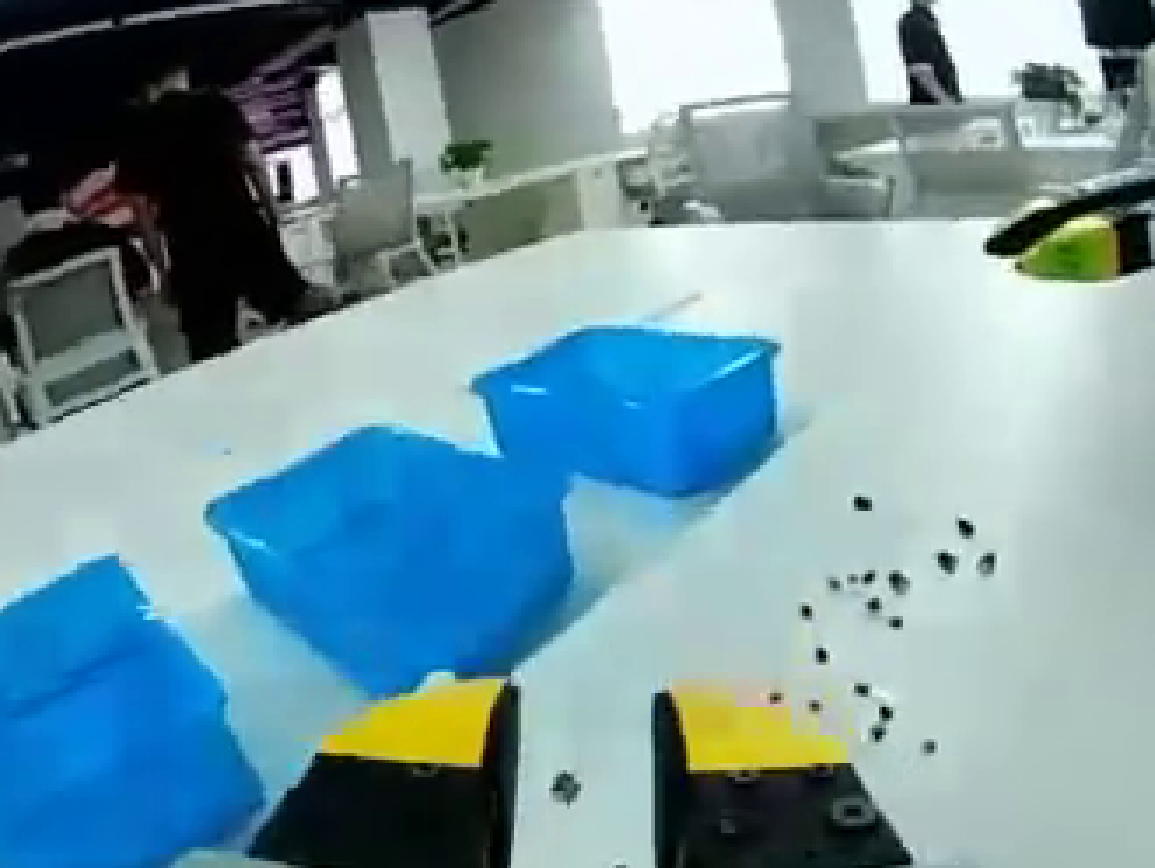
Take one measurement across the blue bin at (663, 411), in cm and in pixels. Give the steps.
True span ≈ 18.6 cm
Edges: (480, 398), (776, 421)
Apparent span = √((776 - 480)² + (421 - 398)²) = 297 px
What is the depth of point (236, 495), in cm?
36.8
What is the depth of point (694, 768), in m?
0.085
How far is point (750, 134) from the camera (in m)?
2.275
